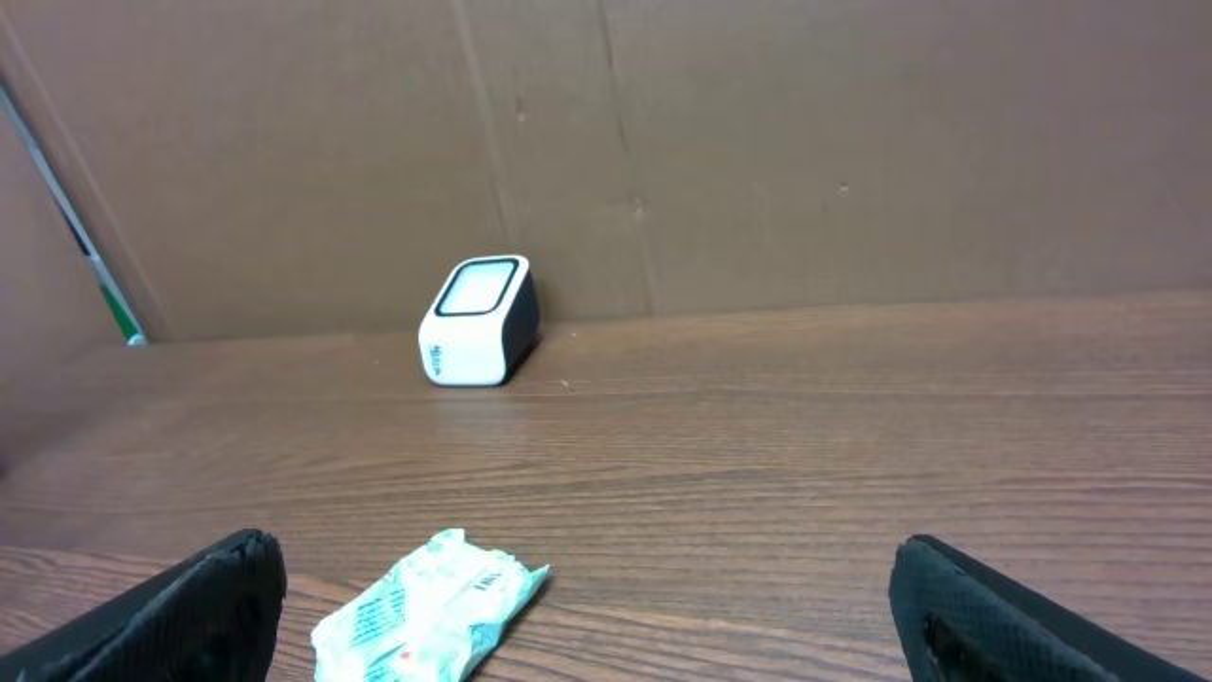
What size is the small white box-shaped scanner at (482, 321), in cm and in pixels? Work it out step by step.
Physical span ≈ 11.3 cm
Edge pixels: (423, 321), (538, 321)
Span in the image = 538 - 423 = 115 px
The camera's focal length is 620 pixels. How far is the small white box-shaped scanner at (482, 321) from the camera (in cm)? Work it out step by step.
Depth = focal length × physical span / span in the image = 620 × 11.3 / 115 = 60.9 cm
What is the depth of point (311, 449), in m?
0.530
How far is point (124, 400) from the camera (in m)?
0.725
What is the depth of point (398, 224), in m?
0.718
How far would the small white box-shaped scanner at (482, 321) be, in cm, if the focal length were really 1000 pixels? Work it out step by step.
Depth = focal length × physical span / span in the image = 1000 × 11.3 / 115 = 98.3 cm
